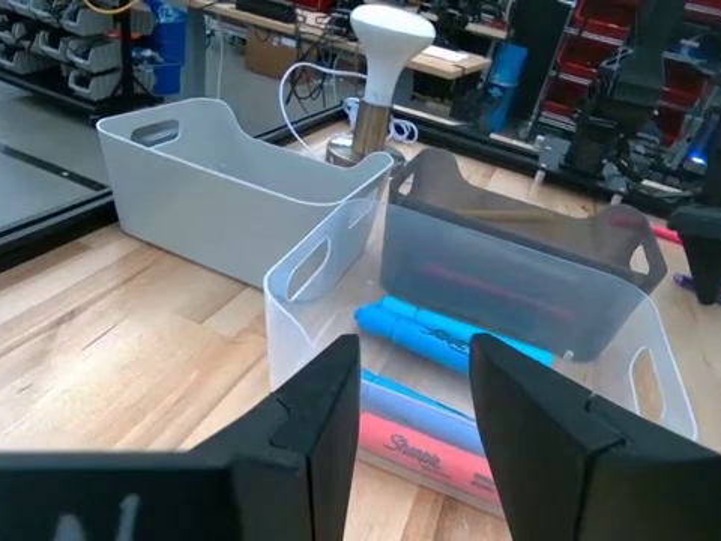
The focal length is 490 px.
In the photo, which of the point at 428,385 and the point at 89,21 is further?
the point at 89,21

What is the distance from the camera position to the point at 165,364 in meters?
0.28

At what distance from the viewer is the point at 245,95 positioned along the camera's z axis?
11.507 ft

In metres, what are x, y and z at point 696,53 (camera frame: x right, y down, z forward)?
(2.503, -1.617, 3.520)

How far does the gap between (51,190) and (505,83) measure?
2.96 metres

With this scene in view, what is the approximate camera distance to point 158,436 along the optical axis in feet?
0.77

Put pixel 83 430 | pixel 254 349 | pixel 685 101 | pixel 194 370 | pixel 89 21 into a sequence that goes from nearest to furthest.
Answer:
1. pixel 83 430
2. pixel 194 370
3. pixel 254 349
4. pixel 89 21
5. pixel 685 101

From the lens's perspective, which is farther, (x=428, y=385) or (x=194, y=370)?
(x=428, y=385)

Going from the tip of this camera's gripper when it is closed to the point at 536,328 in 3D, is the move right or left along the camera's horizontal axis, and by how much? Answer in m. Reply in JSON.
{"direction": "right", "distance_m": 0.110}

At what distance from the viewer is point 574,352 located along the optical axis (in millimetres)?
335

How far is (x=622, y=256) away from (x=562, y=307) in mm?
103

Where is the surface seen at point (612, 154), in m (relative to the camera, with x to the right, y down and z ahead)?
(0.359, -0.166, 0.679)

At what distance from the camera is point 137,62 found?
3.14m

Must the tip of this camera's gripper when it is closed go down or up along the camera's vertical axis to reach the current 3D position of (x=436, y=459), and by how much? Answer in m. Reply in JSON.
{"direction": "down", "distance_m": 0.071}

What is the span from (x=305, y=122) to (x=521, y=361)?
2.099ft

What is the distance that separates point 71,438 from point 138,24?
11.291 ft

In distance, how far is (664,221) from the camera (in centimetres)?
64.7

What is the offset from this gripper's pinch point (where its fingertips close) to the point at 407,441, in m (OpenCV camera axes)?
(0.010, 0.064, 0.128)

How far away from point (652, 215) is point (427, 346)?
1.716 ft

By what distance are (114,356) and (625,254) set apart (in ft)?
1.21

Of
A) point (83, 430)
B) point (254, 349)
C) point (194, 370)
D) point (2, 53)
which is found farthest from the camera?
point (2, 53)

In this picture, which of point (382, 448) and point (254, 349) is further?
point (254, 349)

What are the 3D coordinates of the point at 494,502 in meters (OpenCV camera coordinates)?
(0.065, 0.111, 0.229)

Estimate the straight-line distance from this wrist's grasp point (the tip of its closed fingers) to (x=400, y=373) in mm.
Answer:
200

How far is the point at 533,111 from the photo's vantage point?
11.992 ft

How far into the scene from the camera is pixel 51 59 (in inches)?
119.75

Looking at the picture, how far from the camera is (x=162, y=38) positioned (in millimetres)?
3185
